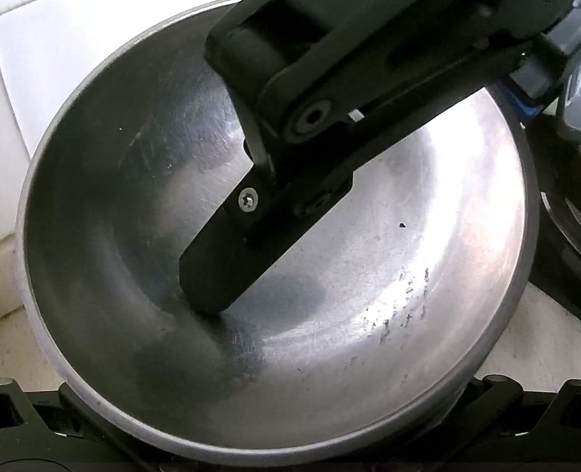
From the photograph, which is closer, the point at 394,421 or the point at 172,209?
the point at 394,421

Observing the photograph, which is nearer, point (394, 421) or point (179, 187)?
point (394, 421)

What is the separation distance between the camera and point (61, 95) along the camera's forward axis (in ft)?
0.743

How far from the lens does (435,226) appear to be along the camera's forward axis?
10.0 centimetres

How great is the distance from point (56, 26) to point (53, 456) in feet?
0.887

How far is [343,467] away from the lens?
5.5 centimetres

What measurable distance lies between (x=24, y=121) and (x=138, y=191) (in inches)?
7.59

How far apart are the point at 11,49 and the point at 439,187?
0.279m

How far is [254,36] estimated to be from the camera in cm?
5.3

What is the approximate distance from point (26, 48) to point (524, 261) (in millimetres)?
299

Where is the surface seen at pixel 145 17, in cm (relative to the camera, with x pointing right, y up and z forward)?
(-10.8, 16.6, 23.4)

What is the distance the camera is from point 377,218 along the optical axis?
0.113m

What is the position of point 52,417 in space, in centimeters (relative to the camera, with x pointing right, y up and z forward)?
(-5.7, -4.2, 6.9)

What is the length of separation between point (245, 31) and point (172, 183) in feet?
0.248

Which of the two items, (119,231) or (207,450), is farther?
(119,231)

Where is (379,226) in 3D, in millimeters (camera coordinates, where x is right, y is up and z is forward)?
(27, 3, 112)

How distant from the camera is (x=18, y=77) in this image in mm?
199

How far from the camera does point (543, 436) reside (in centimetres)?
5.4

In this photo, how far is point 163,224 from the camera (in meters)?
0.118

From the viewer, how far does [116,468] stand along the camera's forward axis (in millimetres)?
52

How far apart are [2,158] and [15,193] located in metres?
0.031
